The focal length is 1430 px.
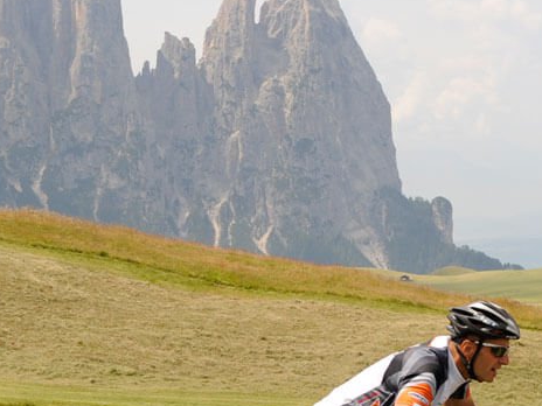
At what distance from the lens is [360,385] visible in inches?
401

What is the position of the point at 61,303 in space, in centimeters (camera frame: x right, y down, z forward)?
(-1078, 520, 7285)

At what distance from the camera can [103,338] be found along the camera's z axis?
67.5 m

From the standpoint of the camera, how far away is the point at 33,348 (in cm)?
6453

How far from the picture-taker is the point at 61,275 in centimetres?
7768

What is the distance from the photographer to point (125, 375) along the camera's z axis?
61.9m

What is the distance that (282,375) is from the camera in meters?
64.2

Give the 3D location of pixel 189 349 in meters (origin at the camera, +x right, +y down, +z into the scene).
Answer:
(-3.87, 6.96, 67.33)

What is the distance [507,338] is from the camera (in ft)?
33.4

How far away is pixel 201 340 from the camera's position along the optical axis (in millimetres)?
69181

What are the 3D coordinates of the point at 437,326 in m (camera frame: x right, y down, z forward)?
(8.50, 6.35, 73.39)

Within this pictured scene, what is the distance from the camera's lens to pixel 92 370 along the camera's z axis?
6205 cm

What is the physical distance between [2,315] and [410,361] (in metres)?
61.0
